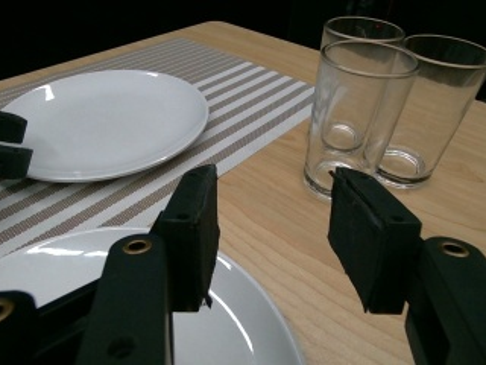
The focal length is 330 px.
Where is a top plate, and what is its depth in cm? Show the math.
Pixel: (116, 119)
Edges: (23, 142), (205, 101)
Span in pixels = √((205 − 23)² + (142 − 101)²) = 187 px
Actual span ≈ 17.6 cm
Distance = focal length × actual span ÷ span in pixels = 330 × 17.6 ÷ 187 = 31.1 cm
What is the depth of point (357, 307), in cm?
20.0
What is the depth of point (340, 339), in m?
0.185
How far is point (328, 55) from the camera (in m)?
0.242
